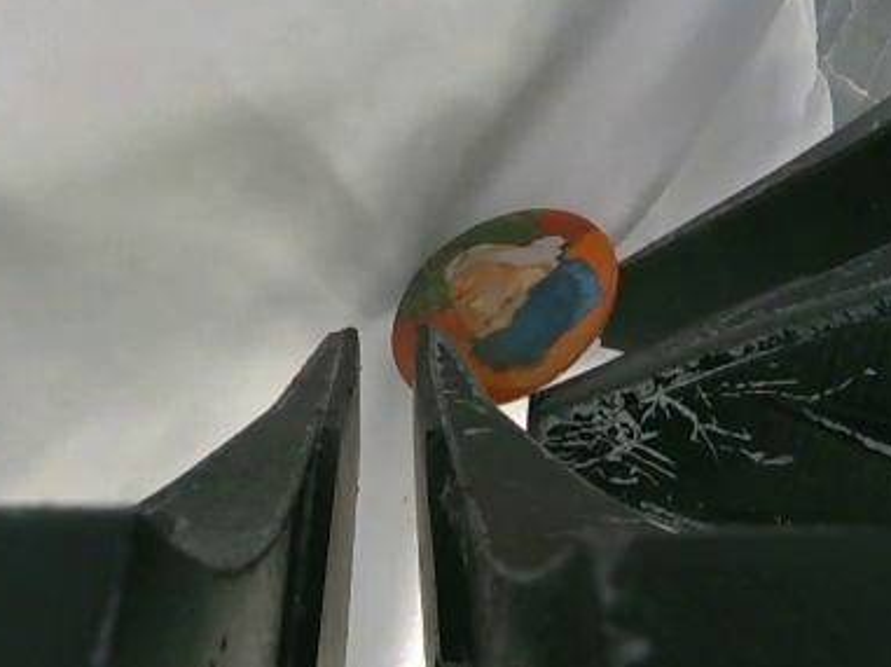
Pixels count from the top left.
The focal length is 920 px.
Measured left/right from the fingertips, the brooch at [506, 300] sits 0.8 inches right.
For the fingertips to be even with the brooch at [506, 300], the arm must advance 0.4 inches.
